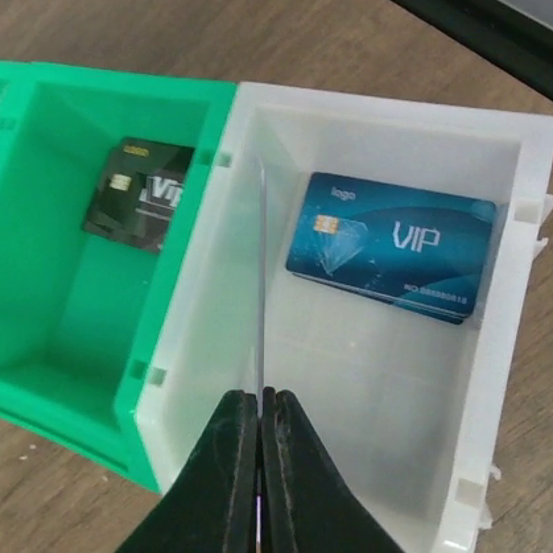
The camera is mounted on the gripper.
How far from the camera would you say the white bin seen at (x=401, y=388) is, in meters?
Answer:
Somewhere near 0.237m.
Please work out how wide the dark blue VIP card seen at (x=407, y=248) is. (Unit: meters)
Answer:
It measures about 0.055m.
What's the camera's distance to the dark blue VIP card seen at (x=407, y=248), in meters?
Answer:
Approximately 0.242m.
